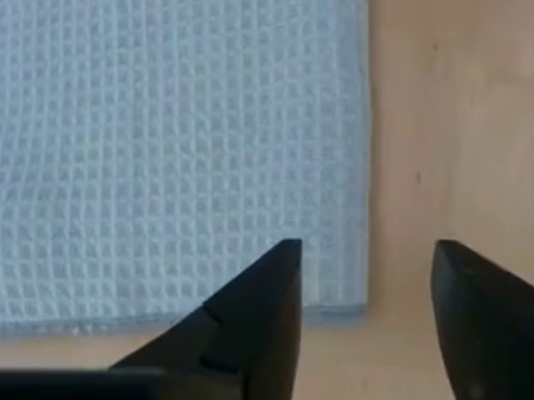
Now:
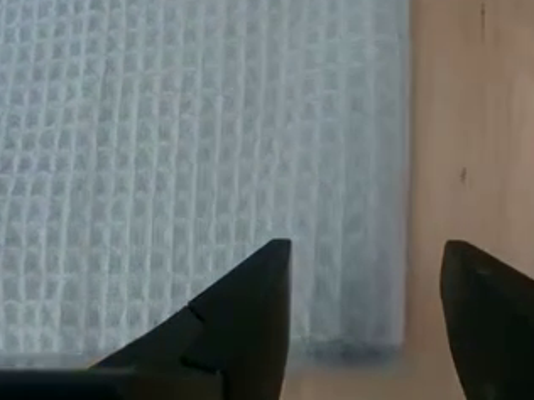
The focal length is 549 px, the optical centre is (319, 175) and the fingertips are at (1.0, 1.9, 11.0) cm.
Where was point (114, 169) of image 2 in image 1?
[147, 177]
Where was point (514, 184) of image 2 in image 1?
[457, 184]
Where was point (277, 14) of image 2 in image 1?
[266, 51]
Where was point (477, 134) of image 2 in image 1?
[428, 146]
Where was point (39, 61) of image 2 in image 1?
[81, 90]
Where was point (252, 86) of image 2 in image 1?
[250, 110]
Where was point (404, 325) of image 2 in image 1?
[368, 288]
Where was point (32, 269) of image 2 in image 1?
[92, 255]
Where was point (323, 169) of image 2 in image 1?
[304, 178]
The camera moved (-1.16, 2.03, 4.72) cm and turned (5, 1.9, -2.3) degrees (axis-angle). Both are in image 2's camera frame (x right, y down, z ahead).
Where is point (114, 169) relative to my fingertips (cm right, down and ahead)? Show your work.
Match in image 1: (147, 177)
Lens distortion: small
Corrected for the turn = (147, 177) rotated by (-5, -1.9, 2.3) degrees = (125, 218)
Parallax in y = 218 − 169 = 49 px
Pixels from centre = 218 − 175 = 43 px
Depth = (focal length × move down − pixels from centre × move ahead) ÷ parallax = (549 × 2.03 − 43 × 4.72) ÷ 49 = (1114.47 − 202.96) ÷ 49 = 911.51 ÷ 49 = 18.6 cm
Right of the camera = (x − centre x) × depth ÷ focal length = (114 − 319) × 18.6 ÷ 549 = -6.9 cm
Down from the camera = (y − centre y) × depth ÷ focal length = (169 − 175) × 18.6 ÷ 549 = -0.2 cm
Offset = (right, down, depth) − fingertips = (-6.9, -0.2, 18.6) − (1.0, 1.9, 11.0) = (-7.9, -2.1, 7.6) cm
Is that point where the fingertips would close? no
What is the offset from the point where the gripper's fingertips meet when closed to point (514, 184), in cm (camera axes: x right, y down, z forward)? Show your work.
Match in image 1: (457, 184)
Lens distortion: small
Corrected for the turn = (457, 184) rotated by (-5, -1.9, 2.3) degrees = (437, 237)
Parallax in x = 437 − 514 = -77 px
Pixels from centre = 437 − 319 = 118 px
Depth = (focal length × move right − pixels from centre × move ahead) ÷ parallax = (549 × (-1.16) − 118 × 4.72) ÷ (-77) = (-636.84 − 556.96) ÷ (-77) = -1193.8 ÷ (-77) = 15.5 cm
Right of the camera = (x − centre x) × depth ÷ focal length = (514 − 319) × 15.5 ÷ 549 = 5.5 cm
Down from the camera = (y − centre y) × depth ÷ focal length = (184 − 175) × 15.5 ÷ 549 = 0.3 cm
Offset = (right, down, depth) − fingertips = (5.5, 0.3, 15.5) − (1.0, 1.9, 11.0) = (4.5, -1.6, 4.5) cm
Is that point where the fingertips would close? no
